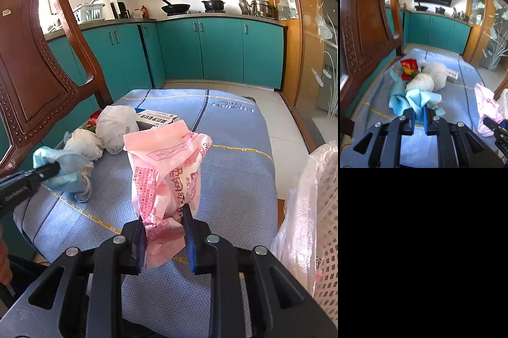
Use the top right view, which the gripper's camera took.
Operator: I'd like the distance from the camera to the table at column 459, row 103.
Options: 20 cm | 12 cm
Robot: 20 cm
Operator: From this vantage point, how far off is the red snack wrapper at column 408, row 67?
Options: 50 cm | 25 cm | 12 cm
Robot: 25 cm
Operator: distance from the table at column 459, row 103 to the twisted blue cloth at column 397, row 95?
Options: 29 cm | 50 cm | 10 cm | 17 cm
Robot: 17 cm
